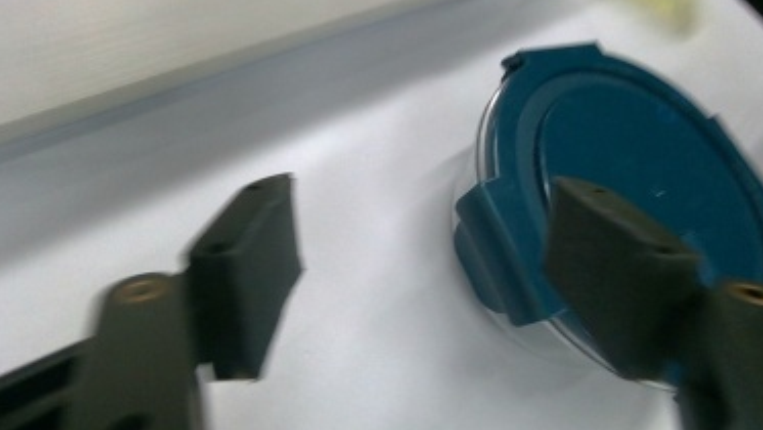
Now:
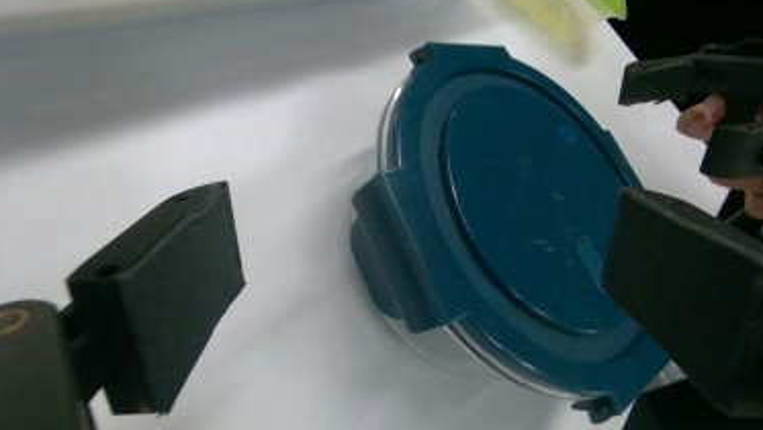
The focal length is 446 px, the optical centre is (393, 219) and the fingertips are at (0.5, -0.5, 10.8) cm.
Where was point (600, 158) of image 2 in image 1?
[705, 148]
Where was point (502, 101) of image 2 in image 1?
[597, 98]
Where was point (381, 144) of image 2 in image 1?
[479, 154]
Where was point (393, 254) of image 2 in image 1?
[496, 257]
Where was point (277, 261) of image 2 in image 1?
[387, 259]
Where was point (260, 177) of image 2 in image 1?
[369, 184]
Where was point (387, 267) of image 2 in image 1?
[491, 268]
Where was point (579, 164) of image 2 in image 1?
[683, 156]
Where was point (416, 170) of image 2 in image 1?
[513, 178]
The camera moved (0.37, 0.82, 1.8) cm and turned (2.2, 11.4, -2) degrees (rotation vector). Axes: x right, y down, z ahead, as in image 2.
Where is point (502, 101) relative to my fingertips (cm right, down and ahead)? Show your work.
In image 1: (597, 98)
Lens distortion: small
Without the rotation = (597, 98) rotated by (-2.2, -11.4, 2) degrees = (500, 129)
Parallax in y = 129 - 101 = 28 px
Pixels from centre = 129 - 219 = -90 px
Depth = (focal length * move down - pixels from centre * move ahead) / parallax = (446 * 0.82 - (-90) * 1.8) / 28 = (365.72 - (-162)) / 28 = 527.72 / 28 = 18.8 cm
Right of the camera = (x - centre x) * depth / focal length = (502 - 393) * 18.8 / 446 = 4.6 cm
Down from the camera = (y - centre y) * depth / focal length = (101 - 219) * 18.8 / 446 = -5.0 cm
Offset = (right, down, depth) - fingertips = (4.6, -5.0, 18.8) - (0.5, -0.5, 10.8) = (4.1, -4.5, 8.0) cm
Between the fingers? no
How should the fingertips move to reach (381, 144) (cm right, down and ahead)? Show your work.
In image 1: (479, 154)
Lens distortion: small
Without the rotation = (479, 154) rotated by (-2.2, -11.4, 2) degrees = (391, 174)
Parallax in y = 174 - 144 = 30 px
Pixels from centre = 174 - 219 = -45 px
Depth = (focal length * move down - pixels from centre * move ahead) / parallax = (446 * 0.82 - (-45) * 1.8) / 30 = (365.72 - (-81)) / 30 = 446.72 / 30 = 14.9 cm
Right of the camera = (x - centre x) * depth / focal length = (381 - 393) * 14.9 / 446 = -0.4 cm
Down from the camera = (y - centre y) * depth / focal length = (144 - 219) * 14.9 / 446 = -2.5 cm
Offset = (right, down, depth) - fingertips = (-0.4, -2.5, 14.9) - (0.5, -0.5, 10.8) = (-0.9, -2.0, 4.1) cm
Between the fingers? no
